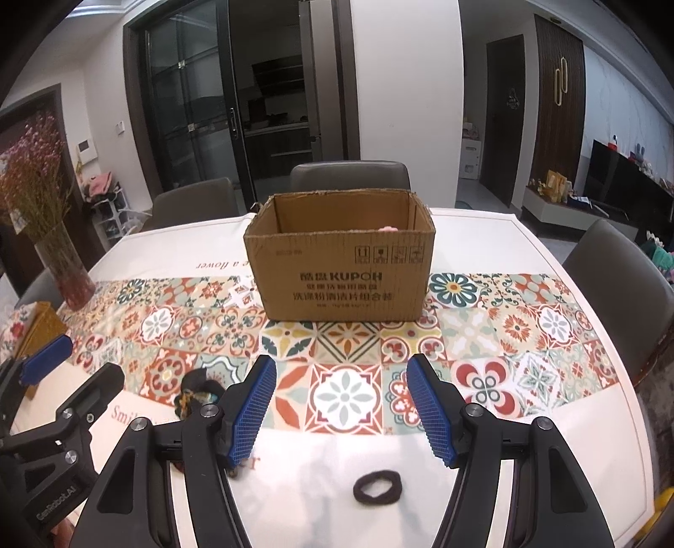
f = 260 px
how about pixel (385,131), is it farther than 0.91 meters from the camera Yep
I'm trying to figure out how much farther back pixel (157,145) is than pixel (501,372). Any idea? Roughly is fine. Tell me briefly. 1.0 meters.
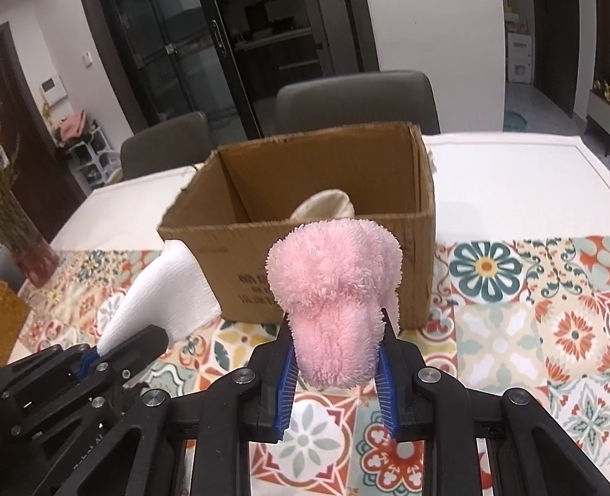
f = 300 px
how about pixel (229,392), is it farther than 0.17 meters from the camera Nope
